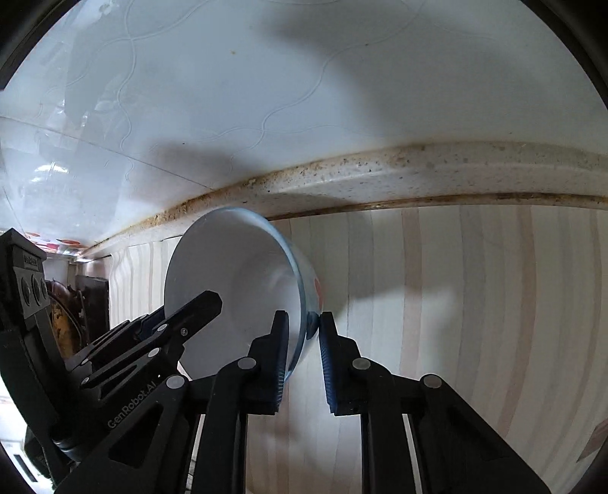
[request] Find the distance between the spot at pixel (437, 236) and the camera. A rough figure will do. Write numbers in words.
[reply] Twelve centimetres
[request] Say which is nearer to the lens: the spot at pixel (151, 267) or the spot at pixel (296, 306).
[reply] The spot at pixel (296, 306)
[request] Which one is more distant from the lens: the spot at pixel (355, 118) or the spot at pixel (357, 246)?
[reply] The spot at pixel (357, 246)
